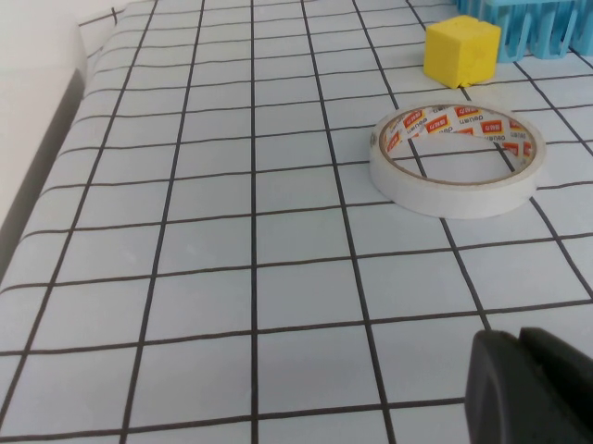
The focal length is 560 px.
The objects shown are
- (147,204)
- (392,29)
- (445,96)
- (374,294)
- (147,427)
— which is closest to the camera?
(147,427)

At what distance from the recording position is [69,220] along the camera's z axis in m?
0.312

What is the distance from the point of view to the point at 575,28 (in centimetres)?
40.8

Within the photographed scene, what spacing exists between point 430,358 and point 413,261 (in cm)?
5.6

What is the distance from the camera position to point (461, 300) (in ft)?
0.806

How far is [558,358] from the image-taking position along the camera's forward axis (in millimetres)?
98

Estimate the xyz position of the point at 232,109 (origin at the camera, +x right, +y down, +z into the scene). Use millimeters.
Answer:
(-47, -84, 399)

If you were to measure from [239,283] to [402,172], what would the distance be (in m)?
0.102

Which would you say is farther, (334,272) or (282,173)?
(282,173)

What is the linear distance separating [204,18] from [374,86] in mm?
223

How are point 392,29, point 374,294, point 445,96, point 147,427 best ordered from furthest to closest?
point 392,29 → point 445,96 → point 374,294 → point 147,427

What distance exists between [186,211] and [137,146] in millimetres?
85

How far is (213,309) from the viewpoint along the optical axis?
9.93 inches

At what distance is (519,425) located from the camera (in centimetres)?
7.6

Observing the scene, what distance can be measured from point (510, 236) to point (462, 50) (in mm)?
156

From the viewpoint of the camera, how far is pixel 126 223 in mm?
306

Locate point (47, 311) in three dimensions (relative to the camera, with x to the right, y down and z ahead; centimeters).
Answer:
(-11.5, 3.8, 25.9)

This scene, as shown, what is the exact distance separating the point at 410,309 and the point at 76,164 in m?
0.232

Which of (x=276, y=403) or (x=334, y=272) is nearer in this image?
(x=276, y=403)

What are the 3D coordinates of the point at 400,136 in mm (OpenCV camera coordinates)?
(62, -55, 343)

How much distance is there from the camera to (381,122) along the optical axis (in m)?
0.330

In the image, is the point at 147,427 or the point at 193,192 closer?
the point at 147,427

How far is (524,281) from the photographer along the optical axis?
0.824 feet
